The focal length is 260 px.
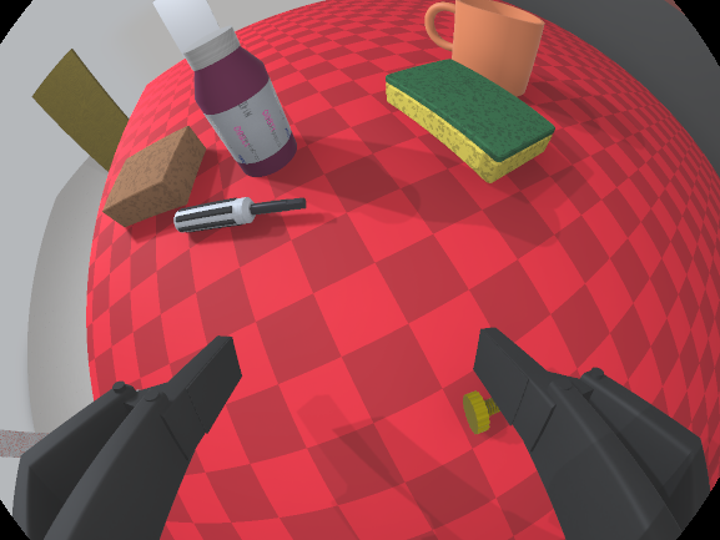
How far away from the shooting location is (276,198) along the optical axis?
6.20 inches

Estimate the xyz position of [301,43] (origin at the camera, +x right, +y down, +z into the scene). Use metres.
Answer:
(-0.081, -0.327, 0.269)

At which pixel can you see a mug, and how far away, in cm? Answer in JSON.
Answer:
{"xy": [491, 40], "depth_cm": 13.3}

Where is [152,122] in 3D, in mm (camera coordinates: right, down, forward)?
(-302, -218, 254)

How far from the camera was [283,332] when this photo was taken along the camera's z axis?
0.413 ft

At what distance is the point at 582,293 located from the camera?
0.112m

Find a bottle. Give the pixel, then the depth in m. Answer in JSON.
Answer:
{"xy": [241, 102], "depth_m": 0.111}

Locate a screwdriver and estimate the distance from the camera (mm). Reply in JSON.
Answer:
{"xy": [230, 212], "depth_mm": 139}

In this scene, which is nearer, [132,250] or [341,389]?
[341,389]

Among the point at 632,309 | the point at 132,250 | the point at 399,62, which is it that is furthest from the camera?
the point at 399,62

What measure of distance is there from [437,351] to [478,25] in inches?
9.42

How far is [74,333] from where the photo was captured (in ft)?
3.987

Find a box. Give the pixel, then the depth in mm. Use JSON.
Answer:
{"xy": [156, 178], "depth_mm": 142}

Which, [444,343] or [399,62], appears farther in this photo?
[399,62]

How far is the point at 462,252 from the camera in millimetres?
130

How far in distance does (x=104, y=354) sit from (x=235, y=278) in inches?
5.97

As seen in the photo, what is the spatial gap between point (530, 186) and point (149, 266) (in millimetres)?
279

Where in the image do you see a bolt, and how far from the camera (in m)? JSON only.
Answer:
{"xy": [478, 410], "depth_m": 0.086}

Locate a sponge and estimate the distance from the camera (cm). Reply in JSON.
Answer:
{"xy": [471, 116], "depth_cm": 13.3}

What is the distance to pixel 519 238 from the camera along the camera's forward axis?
0.129 meters

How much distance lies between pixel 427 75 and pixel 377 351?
0.194m

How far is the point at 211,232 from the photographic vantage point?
156 millimetres

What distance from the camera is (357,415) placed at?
108 millimetres
